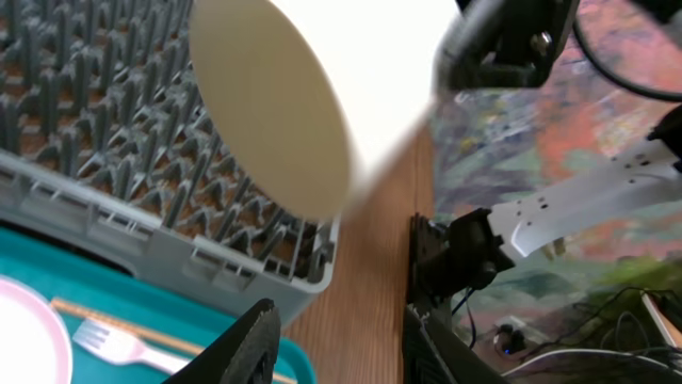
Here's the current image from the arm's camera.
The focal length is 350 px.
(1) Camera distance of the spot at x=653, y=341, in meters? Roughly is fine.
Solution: About 1.05 meters.
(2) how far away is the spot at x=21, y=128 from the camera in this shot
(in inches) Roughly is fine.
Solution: I'd say 14 inches.
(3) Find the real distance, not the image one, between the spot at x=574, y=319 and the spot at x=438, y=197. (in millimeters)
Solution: About 821 millimeters apart.
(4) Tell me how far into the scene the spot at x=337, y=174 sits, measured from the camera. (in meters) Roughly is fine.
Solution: That's 0.10 meters.
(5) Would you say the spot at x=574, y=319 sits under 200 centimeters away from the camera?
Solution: Yes
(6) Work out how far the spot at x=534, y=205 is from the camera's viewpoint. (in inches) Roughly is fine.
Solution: Estimated at 17 inches.
